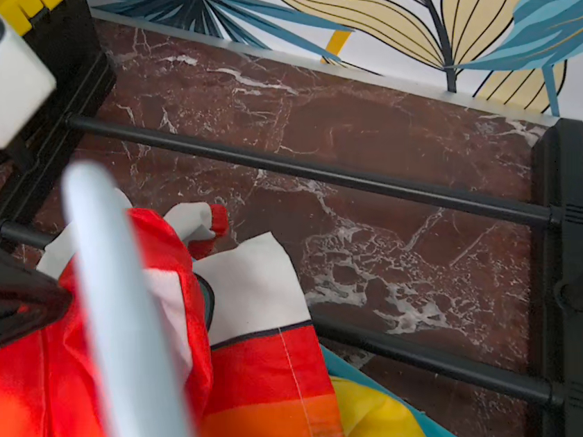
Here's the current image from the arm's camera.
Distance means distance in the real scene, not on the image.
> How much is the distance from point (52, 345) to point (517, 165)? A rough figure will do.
Approximately 51 cm.
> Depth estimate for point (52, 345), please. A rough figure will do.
Approximately 21 cm.
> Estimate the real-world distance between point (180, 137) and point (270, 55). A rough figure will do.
Approximately 21 cm.
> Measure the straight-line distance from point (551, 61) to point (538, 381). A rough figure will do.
Approximately 34 cm.
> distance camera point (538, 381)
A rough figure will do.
Approximately 40 cm.
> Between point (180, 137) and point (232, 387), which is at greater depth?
Point (180, 137).
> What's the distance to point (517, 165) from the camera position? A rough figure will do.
Approximately 56 cm.
